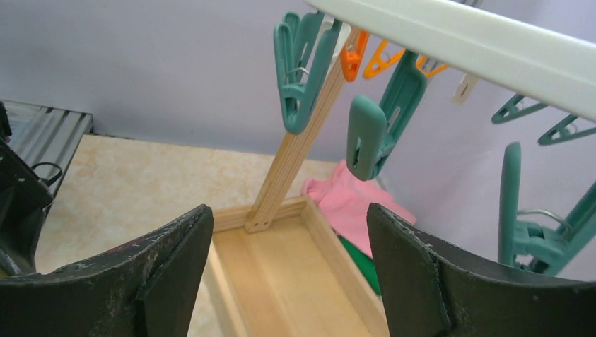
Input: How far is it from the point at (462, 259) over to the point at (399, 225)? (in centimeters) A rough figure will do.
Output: ~3 cm
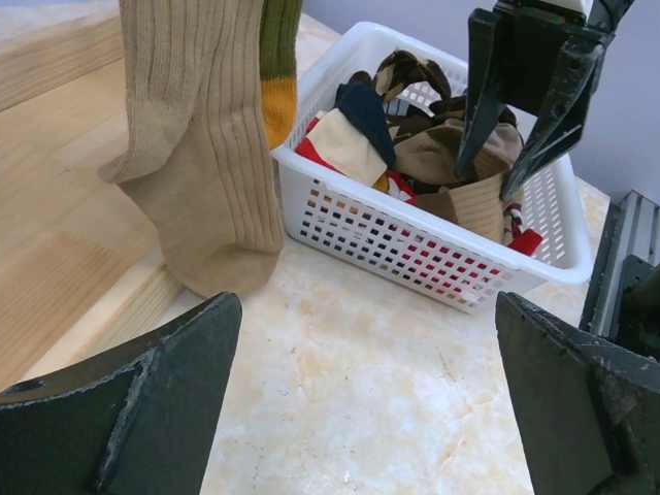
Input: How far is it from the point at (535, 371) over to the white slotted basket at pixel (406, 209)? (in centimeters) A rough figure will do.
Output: ~20 cm
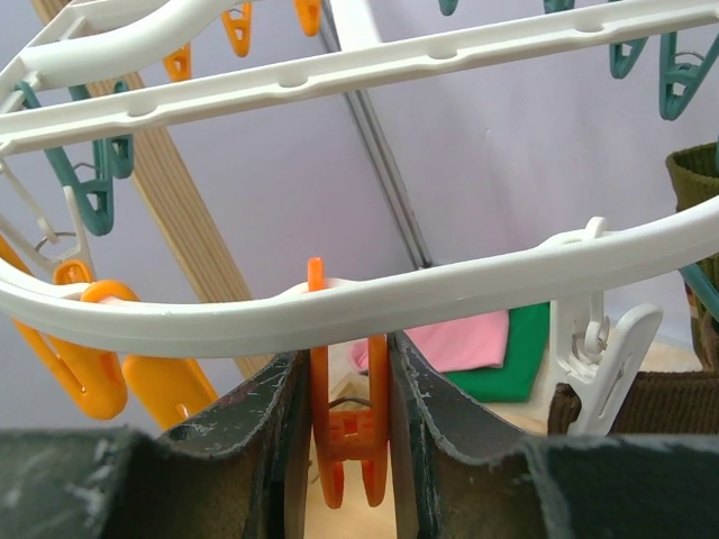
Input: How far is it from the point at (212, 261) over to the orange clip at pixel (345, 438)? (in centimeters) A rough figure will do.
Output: ~39 cm
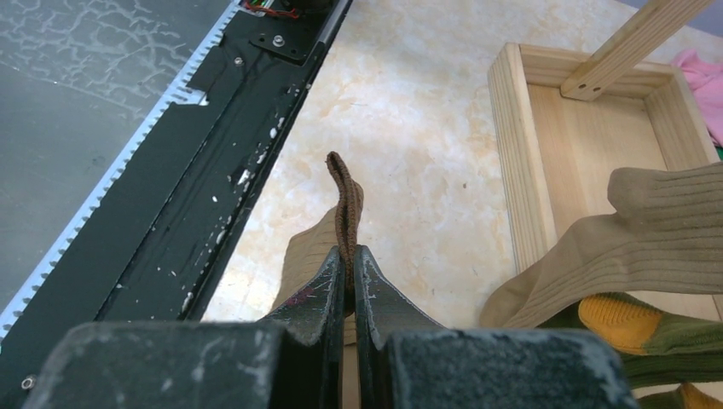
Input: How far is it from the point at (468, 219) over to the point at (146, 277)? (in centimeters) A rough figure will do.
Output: ~31 cm
